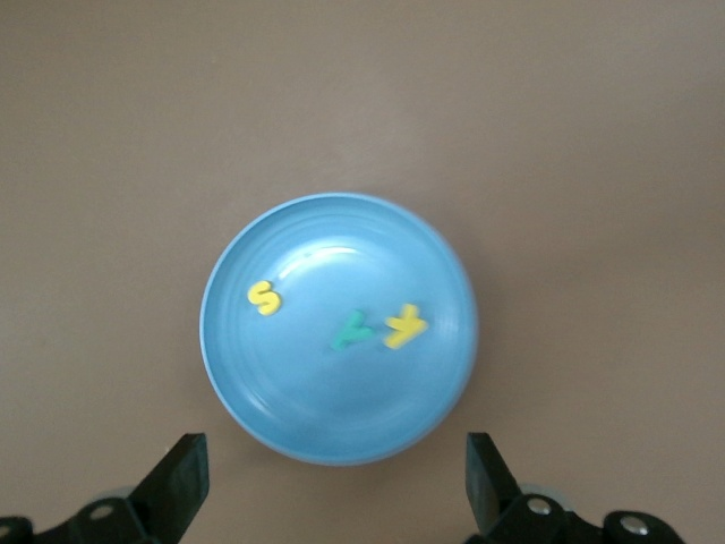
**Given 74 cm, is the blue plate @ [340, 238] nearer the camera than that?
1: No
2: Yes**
2

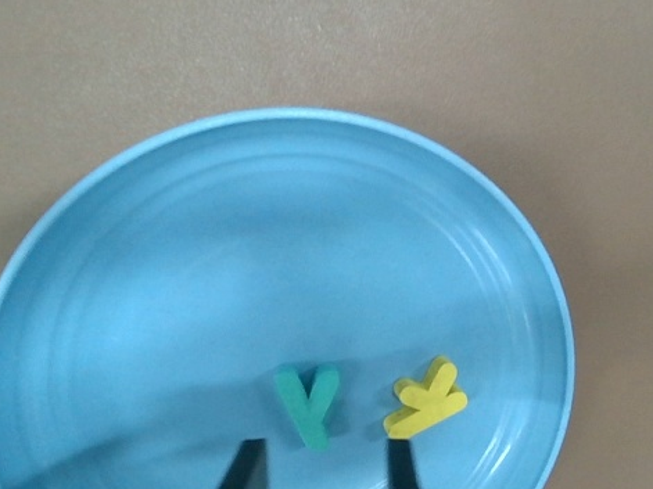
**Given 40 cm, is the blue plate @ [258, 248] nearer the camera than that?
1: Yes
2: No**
1

